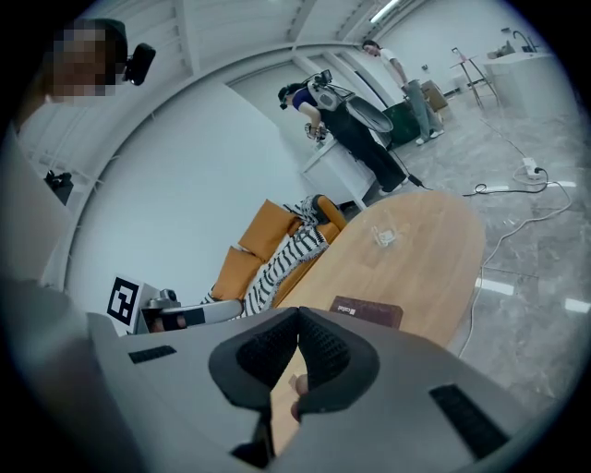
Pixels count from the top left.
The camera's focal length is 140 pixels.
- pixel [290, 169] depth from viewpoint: 64 inches
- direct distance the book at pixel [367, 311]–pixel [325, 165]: 54 inches
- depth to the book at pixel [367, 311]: 10 inches
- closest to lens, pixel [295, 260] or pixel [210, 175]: Pixel [295, 260]
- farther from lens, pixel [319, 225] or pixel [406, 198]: Pixel [319, 225]
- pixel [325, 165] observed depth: 51 inches
